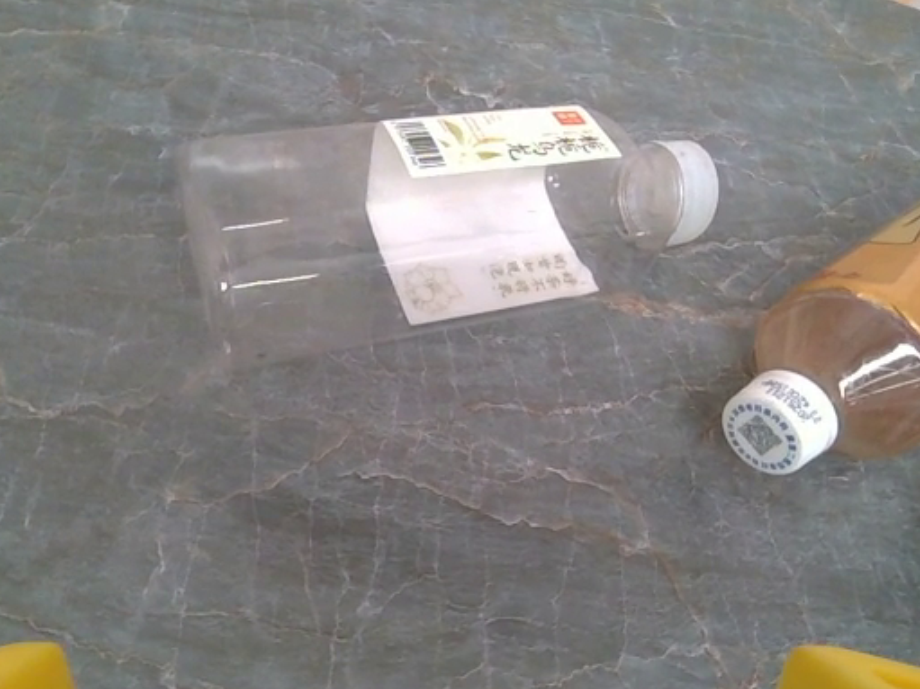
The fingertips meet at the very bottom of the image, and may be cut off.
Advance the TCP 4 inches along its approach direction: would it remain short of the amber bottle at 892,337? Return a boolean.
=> true
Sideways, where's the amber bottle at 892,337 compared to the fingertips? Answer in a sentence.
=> My estimate is 5.7 inches right.
